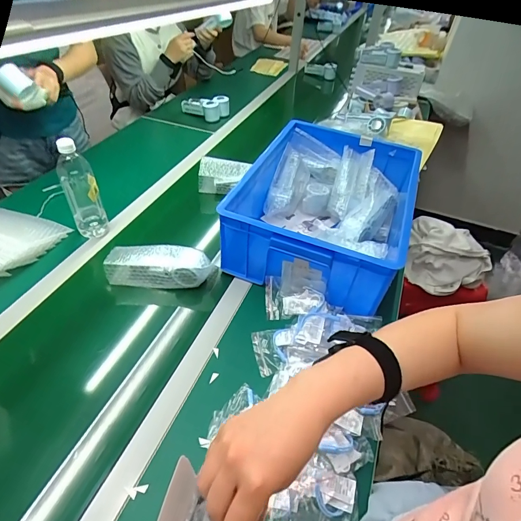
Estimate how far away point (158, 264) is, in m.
0.709
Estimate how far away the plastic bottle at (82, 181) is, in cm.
77.4
